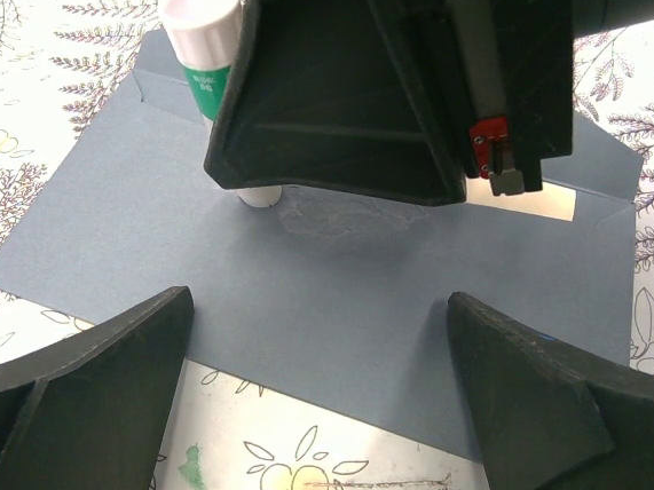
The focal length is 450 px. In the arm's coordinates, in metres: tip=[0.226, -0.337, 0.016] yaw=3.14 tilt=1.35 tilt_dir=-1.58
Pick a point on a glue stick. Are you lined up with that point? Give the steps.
Glue stick: at (201, 14)
Going straight down, the gripper lands at: (318, 305)
Error right in the picture ≈ -0.030 m
Error up in the picture ≈ 0.044 m
Picture right, in the arm's axes = (cos(yaw), sin(yaw)) = (cos(3.14), sin(3.14)) = (-1.000, 0.002)
Picture up, in the arm's axes = (-sin(yaw), cos(yaw)) = (-0.002, -1.000)
Move = error right × picture right + error up × picture up = -0.030 × (-1.000, 0.002) + 0.044 × (-0.002, -1.000) = (0.030, -0.044) m
Target = tip + move = (0.226, -0.337) + (0.030, -0.044) = (0.256, -0.381) m
Length of the move = √(0.030² + (-0.044)²) = 0.053 m
Lined up (within 0.02 m)? 0.053 ≥ 0.02, so no
